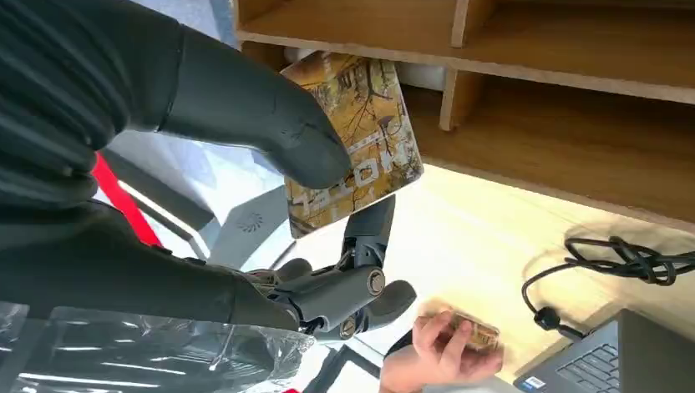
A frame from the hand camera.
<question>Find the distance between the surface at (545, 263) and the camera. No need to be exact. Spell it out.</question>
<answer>Thirty-one centimetres.</answer>
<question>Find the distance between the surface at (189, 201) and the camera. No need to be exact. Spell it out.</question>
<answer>Three hundred forty-two centimetres.</answer>
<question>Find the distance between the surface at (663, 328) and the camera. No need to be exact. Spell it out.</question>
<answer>Twenty-nine centimetres.</answer>
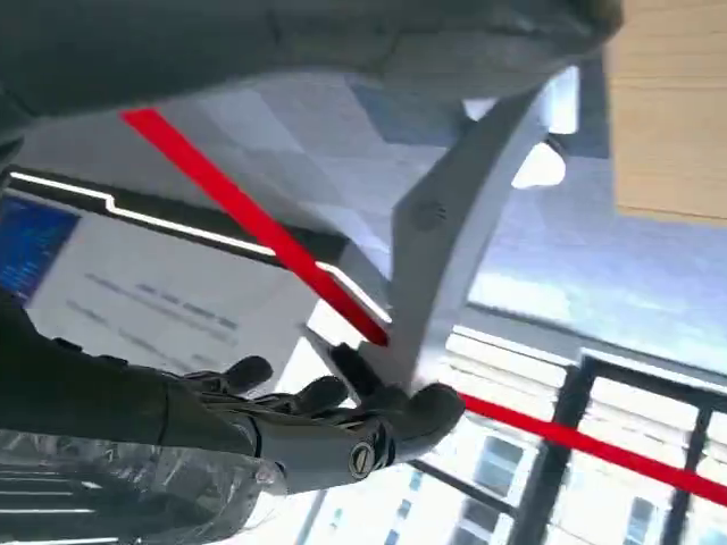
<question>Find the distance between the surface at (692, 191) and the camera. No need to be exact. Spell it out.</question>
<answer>Forty-four centimetres.</answer>
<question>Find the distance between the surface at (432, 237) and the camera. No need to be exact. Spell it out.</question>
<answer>One hundred twenty-one centimetres.</answer>
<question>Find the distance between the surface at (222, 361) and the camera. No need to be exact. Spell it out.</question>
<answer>Three hundred fifteen centimetres.</answer>
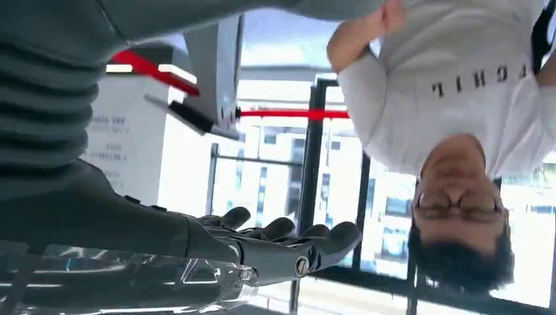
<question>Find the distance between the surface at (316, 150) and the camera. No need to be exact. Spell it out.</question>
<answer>Three hundred fifty centimetres.</answer>
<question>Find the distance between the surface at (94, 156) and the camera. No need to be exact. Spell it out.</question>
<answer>Three hundred ten centimetres.</answer>
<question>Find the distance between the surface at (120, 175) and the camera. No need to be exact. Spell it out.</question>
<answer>Three hundred one centimetres.</answer>
